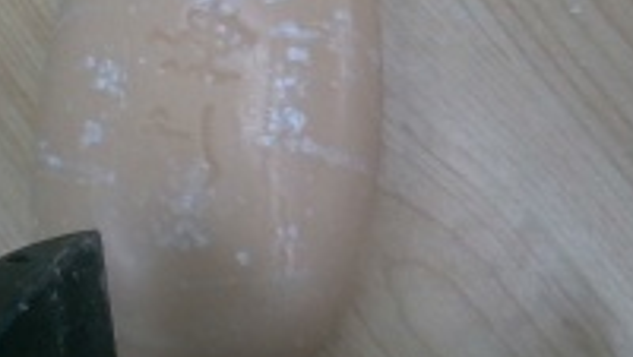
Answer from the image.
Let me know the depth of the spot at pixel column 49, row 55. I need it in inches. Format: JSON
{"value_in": 5}
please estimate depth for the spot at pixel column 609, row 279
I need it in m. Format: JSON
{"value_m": 0.13}
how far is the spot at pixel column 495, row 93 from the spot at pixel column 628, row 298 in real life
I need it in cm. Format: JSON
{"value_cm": 5}
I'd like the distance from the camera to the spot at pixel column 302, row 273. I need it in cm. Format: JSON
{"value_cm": 11}
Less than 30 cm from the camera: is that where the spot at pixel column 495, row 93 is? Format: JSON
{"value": true}
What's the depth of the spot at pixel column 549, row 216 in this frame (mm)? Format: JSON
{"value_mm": 129}
